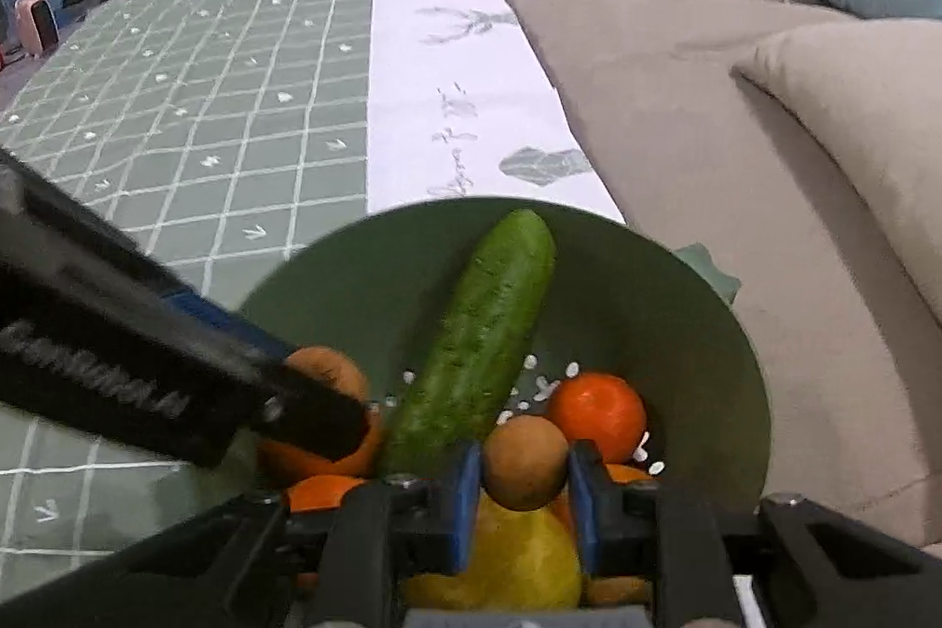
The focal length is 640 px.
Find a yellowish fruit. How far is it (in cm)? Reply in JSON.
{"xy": [524, 453], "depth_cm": 13.4}
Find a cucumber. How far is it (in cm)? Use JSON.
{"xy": [457, 396], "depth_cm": 22.9}
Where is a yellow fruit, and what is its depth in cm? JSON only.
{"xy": [524, 561], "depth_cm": 17.9}
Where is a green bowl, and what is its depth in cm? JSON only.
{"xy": [367, 292], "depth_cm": 26.5}
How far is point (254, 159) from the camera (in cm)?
42.6
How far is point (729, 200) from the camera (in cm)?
40.2
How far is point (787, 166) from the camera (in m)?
0.43
